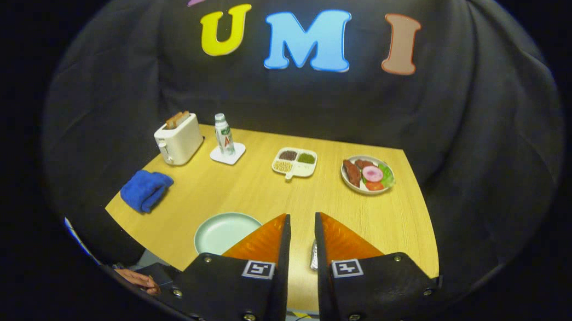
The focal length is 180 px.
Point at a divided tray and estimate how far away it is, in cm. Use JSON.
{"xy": [296, 162], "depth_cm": 68.1}
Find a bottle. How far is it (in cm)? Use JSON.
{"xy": [224, 134], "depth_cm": 64.8}
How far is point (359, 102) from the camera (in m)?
0.715
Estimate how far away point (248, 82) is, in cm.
78.0
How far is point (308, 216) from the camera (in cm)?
47.7
